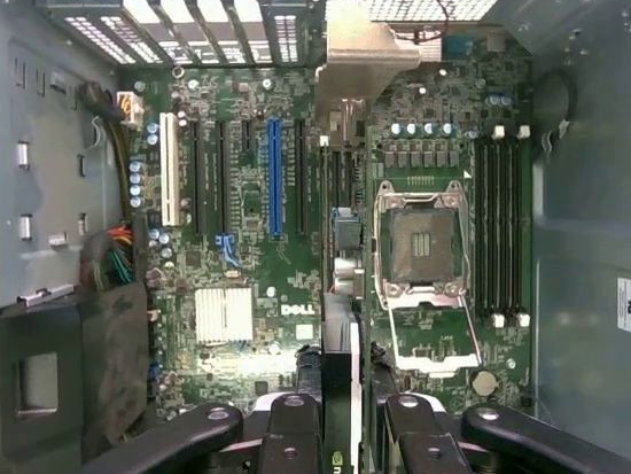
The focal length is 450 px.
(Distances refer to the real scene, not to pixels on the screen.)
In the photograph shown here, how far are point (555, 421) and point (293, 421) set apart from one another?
1.028 ft

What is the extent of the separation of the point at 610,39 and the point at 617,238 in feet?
0.381

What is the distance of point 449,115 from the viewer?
357 millimetres

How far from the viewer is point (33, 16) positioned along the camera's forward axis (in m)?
0.245

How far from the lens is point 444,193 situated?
35.8 centimetres

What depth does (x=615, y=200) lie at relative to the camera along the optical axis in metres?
0.259

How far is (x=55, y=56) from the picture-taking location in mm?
267

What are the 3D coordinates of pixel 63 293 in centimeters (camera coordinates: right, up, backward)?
(-15.0, -3.4, -27.0)

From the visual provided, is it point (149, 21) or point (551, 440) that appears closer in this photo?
point (551, 440)

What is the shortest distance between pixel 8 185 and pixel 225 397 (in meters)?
0.225

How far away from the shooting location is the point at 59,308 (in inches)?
9.33

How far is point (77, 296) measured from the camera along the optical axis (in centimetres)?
26.3

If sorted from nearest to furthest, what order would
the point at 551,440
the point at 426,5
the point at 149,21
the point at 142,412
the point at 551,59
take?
the point at 551,440
the point at 149,21
the point at 426,5
the point at 551,59
the point at 142,412

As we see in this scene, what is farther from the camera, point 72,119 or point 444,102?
point 444,102

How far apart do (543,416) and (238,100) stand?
0.345m

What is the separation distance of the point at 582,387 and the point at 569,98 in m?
0.195

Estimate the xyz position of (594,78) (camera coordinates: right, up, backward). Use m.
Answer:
(0.175, 0.099, -0.276)

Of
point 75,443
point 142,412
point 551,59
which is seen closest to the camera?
point 75,443

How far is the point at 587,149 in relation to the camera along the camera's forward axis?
0.288m

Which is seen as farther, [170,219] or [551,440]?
[170,219]

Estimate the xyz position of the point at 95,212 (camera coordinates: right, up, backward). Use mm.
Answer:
(-155, 17, -318)

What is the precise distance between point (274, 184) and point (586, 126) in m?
0.221

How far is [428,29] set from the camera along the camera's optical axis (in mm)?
324
